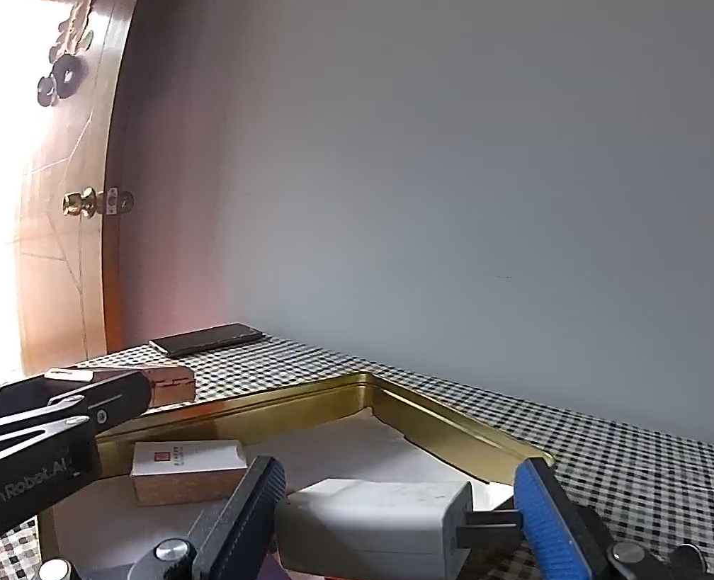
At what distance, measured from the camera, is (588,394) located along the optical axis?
0.432 m

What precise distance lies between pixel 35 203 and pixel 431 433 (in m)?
1.223

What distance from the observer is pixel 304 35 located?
0.612 meters

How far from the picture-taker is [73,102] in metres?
0.824

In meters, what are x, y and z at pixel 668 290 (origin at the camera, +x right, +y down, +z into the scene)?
(0.328, -0.011, 0.377)

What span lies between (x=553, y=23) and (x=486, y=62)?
0.100 m

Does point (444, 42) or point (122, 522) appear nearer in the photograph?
point (122, 522)

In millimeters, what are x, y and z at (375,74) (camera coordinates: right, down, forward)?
(19, -301, 551)

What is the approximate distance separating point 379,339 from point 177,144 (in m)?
0.574

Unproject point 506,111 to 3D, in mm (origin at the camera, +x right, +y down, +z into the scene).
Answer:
(168, -215, 461)

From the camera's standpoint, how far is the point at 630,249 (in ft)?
1.308

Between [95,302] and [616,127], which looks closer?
[616,127]

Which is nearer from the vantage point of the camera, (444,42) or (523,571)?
(523,571)

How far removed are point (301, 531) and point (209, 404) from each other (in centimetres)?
22.0

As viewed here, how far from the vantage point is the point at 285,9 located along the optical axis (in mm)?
630

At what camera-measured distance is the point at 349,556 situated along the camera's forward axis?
0.087 metres

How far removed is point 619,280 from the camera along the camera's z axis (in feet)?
1.339

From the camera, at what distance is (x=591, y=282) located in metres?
0.427

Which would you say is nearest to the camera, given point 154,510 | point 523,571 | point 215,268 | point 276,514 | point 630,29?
point 276,514

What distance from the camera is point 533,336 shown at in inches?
18.38

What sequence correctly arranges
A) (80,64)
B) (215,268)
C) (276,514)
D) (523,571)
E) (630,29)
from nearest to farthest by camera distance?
(276,514)
(523,571)
(630,29)
(215,268)
(80,64)

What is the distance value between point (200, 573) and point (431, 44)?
1.936 ft

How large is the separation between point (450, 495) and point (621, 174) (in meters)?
0.437
